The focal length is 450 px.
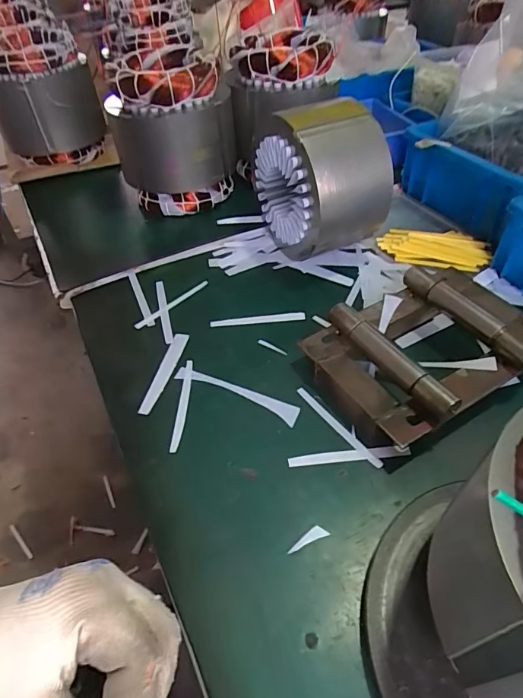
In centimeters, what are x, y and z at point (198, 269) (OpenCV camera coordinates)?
(-7.4, -9.4, 53.2)

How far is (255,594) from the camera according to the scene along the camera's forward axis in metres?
0.29

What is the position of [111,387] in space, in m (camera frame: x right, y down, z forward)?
(-0.141, 0.036, 0.420)

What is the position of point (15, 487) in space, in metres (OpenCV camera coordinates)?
(-0.659, 0.370, 1.203)

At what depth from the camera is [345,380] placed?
1.230 feet

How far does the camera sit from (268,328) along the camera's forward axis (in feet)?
1.52

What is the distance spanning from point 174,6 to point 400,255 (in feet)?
2.11

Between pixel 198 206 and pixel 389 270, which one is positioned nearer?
pixel 389 270

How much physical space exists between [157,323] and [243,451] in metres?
0.18

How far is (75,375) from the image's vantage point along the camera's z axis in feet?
5.05

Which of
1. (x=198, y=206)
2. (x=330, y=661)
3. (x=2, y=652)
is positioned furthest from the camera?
(x=198, y=206)

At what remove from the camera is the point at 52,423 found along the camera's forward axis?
1.37 m

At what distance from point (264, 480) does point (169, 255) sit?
0.30m

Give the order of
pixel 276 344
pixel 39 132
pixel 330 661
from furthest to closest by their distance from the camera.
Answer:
1. pixel 39 132
2. pixel 276 344
3. pixel 330 661

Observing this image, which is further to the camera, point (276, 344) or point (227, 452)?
point (276, 344)

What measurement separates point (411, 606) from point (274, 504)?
111mm

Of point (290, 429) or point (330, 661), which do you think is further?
point (290, 429)

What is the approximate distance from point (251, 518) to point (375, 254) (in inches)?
13.49

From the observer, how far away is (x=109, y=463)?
49.51 inches

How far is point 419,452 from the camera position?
362 millimetres

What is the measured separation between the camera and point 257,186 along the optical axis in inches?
20.85

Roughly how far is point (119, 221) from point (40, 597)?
50.5cm

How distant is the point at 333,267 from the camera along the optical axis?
515 millimetres
